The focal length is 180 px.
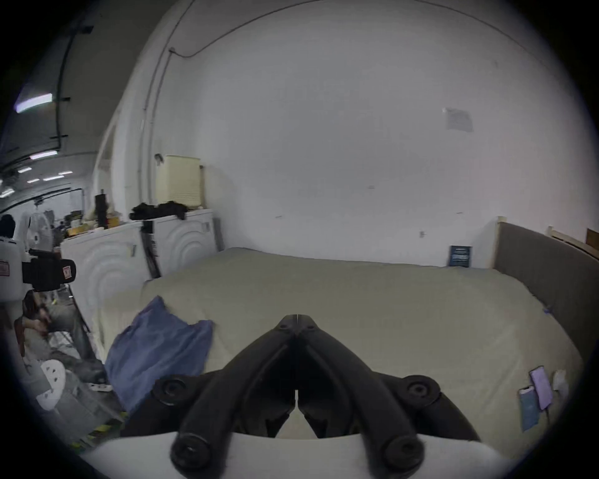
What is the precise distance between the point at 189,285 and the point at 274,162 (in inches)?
38.70

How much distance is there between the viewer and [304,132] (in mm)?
1081

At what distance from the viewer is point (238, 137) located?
1.271m

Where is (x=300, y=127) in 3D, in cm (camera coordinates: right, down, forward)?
(0.8, -78.5, 108.0)

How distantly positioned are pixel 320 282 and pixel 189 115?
86.47 inches

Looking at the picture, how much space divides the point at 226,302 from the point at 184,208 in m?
0.894

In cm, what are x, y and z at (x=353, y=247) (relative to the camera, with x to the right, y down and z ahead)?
(35.8, 5.2, 113.0)

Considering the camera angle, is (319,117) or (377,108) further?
(319,117)

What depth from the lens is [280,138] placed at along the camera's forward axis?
3.770 feet

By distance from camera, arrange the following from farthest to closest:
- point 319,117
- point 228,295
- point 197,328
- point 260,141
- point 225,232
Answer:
point 225,232
point 260,141
point 319,117
point 228,295
point 197,328

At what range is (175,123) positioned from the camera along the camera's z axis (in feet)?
5.019

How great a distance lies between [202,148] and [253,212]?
0.908m

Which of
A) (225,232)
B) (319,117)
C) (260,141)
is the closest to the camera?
(319,117)

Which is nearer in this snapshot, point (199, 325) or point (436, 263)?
point (199, 325)

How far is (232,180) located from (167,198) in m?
0.572

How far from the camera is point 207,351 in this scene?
0.388 meters

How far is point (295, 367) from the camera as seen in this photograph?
0.266 feet

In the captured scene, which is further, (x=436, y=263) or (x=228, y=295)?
(x=436, y=263)

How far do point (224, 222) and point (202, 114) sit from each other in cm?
119.9

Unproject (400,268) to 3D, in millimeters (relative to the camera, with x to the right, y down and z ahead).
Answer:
(580, 162, 907)

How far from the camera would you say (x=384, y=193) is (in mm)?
988

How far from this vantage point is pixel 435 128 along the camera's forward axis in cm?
74.9

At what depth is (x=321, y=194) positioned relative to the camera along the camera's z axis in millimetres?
1140
